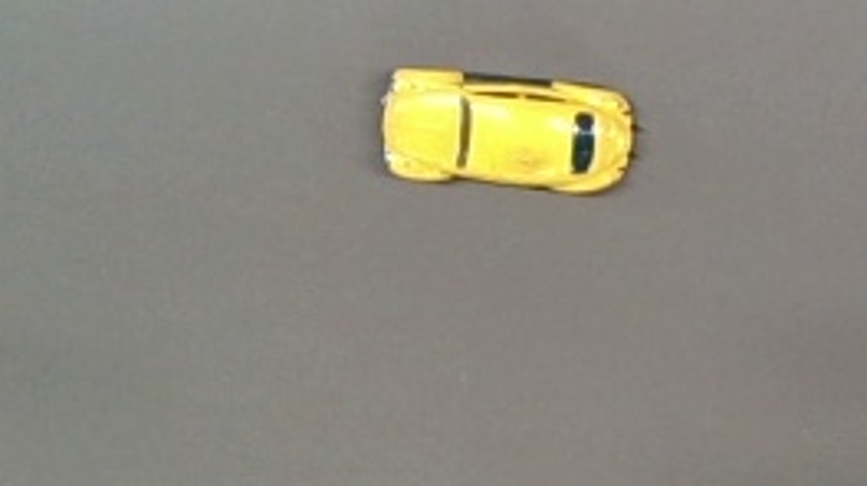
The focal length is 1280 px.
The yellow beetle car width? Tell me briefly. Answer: The yellow beetle car has a width of 0.046 metres.
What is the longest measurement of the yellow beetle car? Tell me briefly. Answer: The maximum extent of the yellow beetle car is roughly 0.105 metres.
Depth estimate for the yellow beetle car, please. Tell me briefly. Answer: Looking through the camera, the yellow beetle car is about 0.525 metres away.
